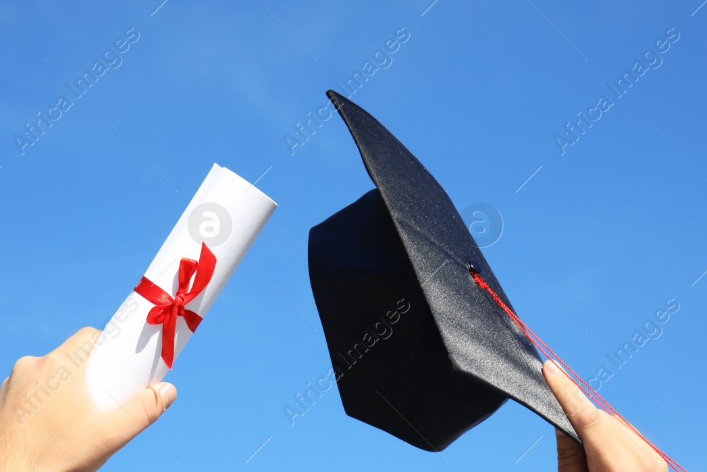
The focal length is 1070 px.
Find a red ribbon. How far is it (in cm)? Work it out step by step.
Position in the image: (177, 302)
Edge pixels: (162, 359), (205, 243)
Apparent span = sqrt((205 - 162)^2 + (359 - 243)^2) = 124 px
Real span: about 7.4 cm
Depth = focal length * real span / apparent span = 1070 * 7.4 / 124 = 63.9 cm
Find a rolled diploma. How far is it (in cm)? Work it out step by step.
Position in the image: (197, 226)
Edge pixels: (95, 402), (248, 183)
Apparent span = sqrt((248 - 95)^2 + (402 - 183)^2) = 267 px
Real span: about 16.0 cm
Depth = focal length * real span / apparent span = 1070 * 16.0 / 267 = 64.1 cm
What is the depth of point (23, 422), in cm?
49.7
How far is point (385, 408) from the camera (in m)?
0.84
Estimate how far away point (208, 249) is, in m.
0.64
